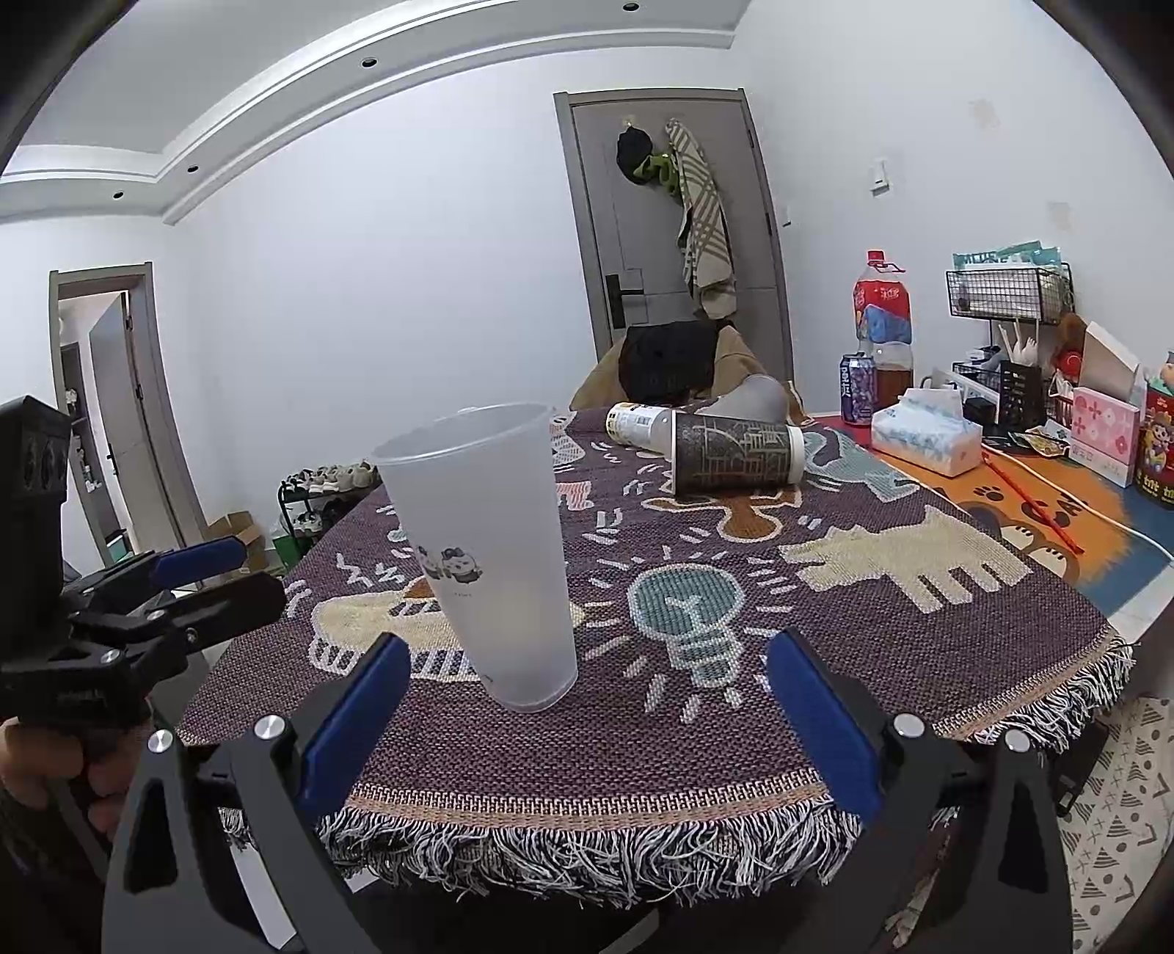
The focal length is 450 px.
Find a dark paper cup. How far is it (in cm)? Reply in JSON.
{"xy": [715, 452], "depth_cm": 42.8}
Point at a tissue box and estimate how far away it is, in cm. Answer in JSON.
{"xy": [923, 428], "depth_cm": 43.5}
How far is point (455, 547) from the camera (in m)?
0.179
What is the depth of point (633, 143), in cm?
148.3
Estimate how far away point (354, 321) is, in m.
1.811
